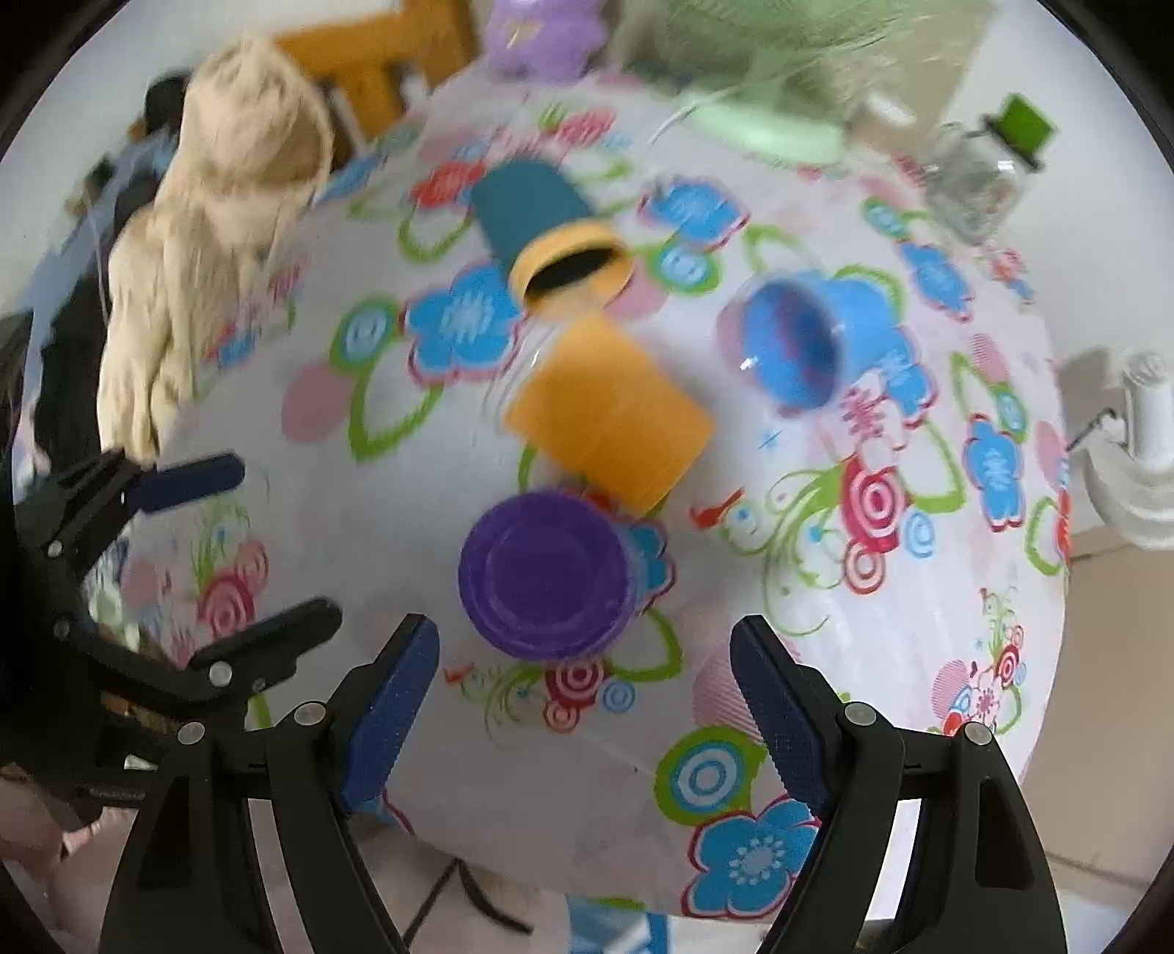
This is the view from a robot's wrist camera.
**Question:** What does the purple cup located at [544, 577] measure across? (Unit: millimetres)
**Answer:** 53 mm

